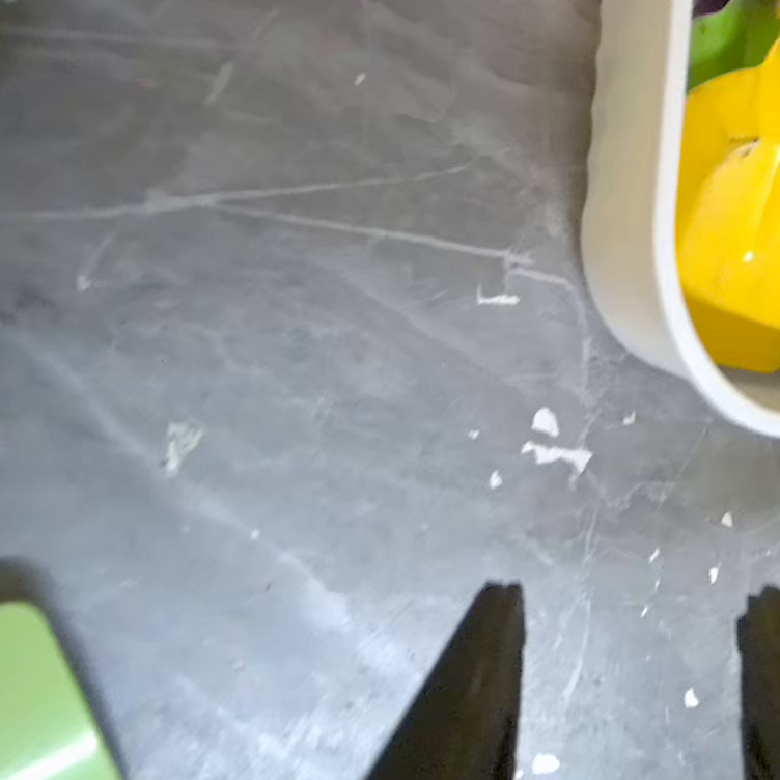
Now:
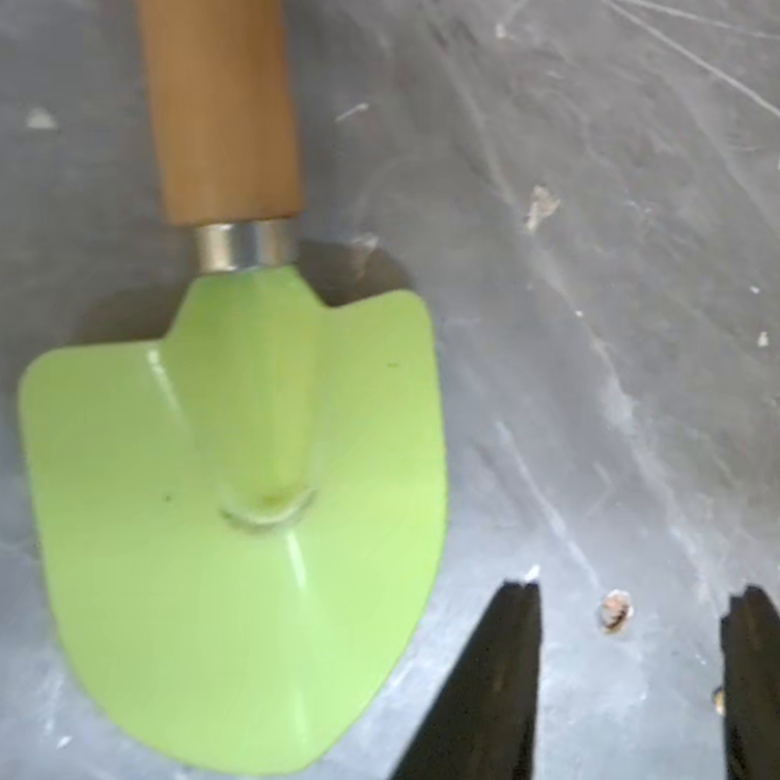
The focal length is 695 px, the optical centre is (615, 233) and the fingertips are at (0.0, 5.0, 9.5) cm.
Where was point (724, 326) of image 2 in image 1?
[444, 483]
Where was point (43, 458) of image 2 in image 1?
out of view
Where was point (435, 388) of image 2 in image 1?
[69, 684]
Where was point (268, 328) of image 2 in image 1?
out of view
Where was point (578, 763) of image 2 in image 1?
out of view
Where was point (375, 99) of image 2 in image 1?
out of view
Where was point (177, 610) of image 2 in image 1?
out of view
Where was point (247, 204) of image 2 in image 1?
out of view
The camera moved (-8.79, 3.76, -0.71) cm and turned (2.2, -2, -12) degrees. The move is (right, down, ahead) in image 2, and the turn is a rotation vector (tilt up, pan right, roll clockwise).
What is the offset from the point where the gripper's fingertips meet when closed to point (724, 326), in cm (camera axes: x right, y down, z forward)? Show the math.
In image 1: (444, 483)
Lens distortion: small
Without the rotation = (444, 483) rotated by (-2.2, 2, 12) degrees = (416, 472)
Shift in x = 416 − 724 = -308 px
Pixels from centre = 416 − 615 = -199 px
Depth = (focal length × move right − pixels from centre × move ahead) ÷ shift = (695 × (-8.79) − (-199) × (-0.71)) ÷ (-308) = (-6109.05 − 141.29) ÷ (-308) = -6250.34 ÷ (-308) = 20.3 cm
Right of the camera ≈ 3.2 cm
Down from the camera ≈ 2.5 cm
From the fingertips = (right, down, depth) − fingertips = (3.2, 2.5, 20.3) − (0.0, 5.0, 9.5) = (3.2, -2.5, 10.8) cm
Between the fingers? no
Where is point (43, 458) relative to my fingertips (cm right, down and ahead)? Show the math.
In image 1: out of view, so can't triangulate
Estimated depth ≈ 11.9 cm
Right of the camera ≈ -9.8 cm
Down from the camera ≈ 3.6 cm
From the fingertips = (right, down, depth) − fingertips = (-9.8, 3.6, 11.9) − (0.0, 5.0, 9.5) = (-9.8, -1.4, 2.4) cm
Between the fingers? no
